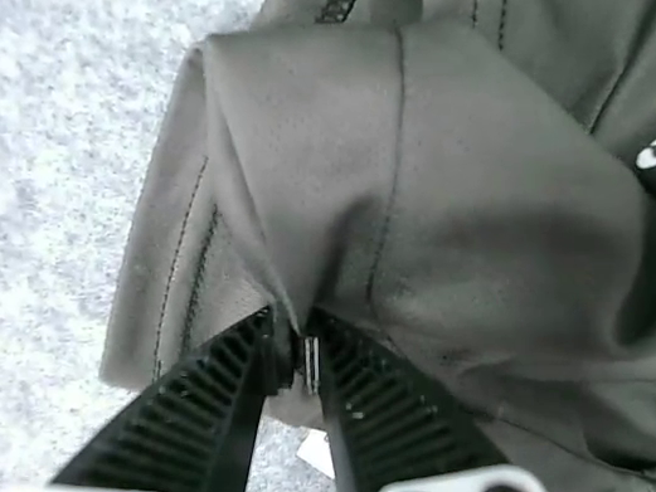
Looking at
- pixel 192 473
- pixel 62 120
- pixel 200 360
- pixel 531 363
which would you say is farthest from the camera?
pixel 531 363

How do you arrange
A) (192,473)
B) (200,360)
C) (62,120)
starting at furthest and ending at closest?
(62,120) → (200,360) → (192,473)

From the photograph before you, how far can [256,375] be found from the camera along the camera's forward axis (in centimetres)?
11.5

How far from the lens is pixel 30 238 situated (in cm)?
14.6

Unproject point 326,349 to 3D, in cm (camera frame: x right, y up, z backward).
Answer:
(0.0, -2.2, -12.2)

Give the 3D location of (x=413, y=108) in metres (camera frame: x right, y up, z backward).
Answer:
(0.019, 0.031, -0.129)

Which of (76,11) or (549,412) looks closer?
(76,11)

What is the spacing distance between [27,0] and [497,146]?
0.112 meters

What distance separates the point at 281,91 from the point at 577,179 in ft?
0.236

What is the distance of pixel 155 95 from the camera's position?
13.5 cm

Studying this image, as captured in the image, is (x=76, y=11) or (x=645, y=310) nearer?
(x=76, y=11)

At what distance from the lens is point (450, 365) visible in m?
0.161

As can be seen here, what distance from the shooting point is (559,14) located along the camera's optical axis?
0.133m

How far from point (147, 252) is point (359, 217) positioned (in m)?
0.055

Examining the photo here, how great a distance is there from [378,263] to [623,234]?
0.060m

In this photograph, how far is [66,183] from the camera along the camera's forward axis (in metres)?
0.141

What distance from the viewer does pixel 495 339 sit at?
0.155 m

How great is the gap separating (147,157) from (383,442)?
89mm

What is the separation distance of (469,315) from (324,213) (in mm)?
50

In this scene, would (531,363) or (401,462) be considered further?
(531,363)

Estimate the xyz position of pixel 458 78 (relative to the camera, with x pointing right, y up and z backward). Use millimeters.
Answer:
(29, 37, -128)

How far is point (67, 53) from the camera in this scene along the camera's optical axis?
5.15 inches

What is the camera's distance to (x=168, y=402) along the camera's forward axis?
0.322 feet
